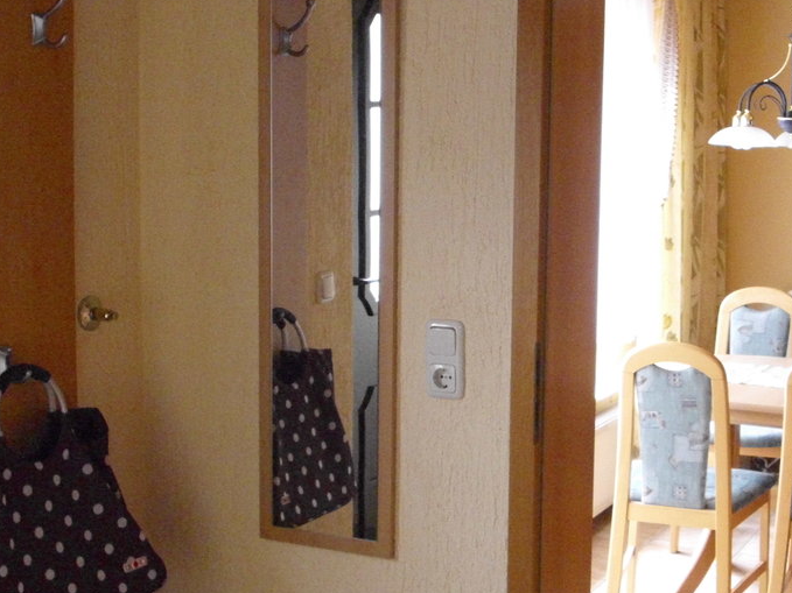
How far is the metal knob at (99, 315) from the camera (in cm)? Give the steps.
Edges: (75, 313), (118, 313)
Real span ≈ 8.3 cm
Span in pixels = 118 - 75 = 43 px
Focal length ≈ 1420 px
Distance = focal length · real span / span in pixels = 1420 · 8.3 / 43 = 274.1 cm
